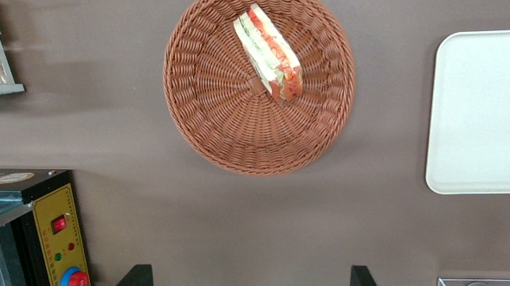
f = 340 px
**left or right of the gripper, the basket at (x=209, y=117)?**
left

**Gripper-frame vertical error to the sandwich at (x=269, y=54)? In inches, please.**
up: 5.8

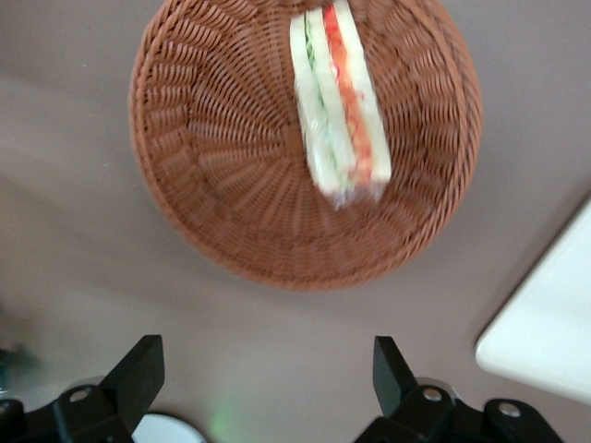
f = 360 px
**left or right of the gripper, the sandwich at (x=338, y=110)?**
right

**Gripper-frame vertical error to the round basket at (x=250, y=176)? In inches, please.**
up: 2.7

